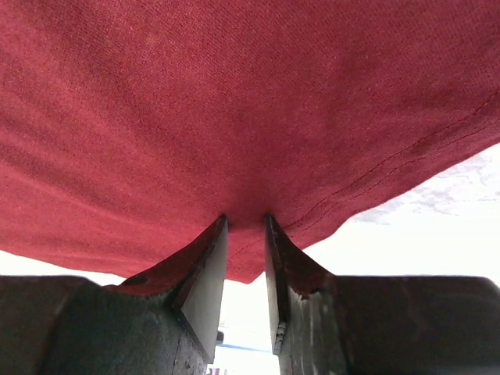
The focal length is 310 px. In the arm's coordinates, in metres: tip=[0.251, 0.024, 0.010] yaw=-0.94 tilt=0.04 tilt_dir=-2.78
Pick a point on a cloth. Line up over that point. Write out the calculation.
Cloth: pixel (157, 117)
Where the gripper would land: (245, 223)
Error right in the image ≈ -0.026 m
Error up in the image ≈ 0.065 m
Image right, in the arm's axes = (cos(yaw), sin(yaw)) = (cos(-0.94), sin(-0.94)) = (0.590, -0.808)
Image up, in the arm's axes = (-sin(yaw), cos(yaw)) = (0.808, 0.590)
Move = error right × image right + error up × image up = -0.026 × (0.590, -0.808) + 0.065 × (0.808, 0.590) = (0.037, 0.059) m
Goal = tip + move = (0.251, 0.024) + (0.037, 0.059) = (0.288, 0.083) m
Distance to move = √(0.037² + 0.059²) = 0.070 m
Already lined up (within 0.02 m)? 0.070 ≥ 0.02, so no
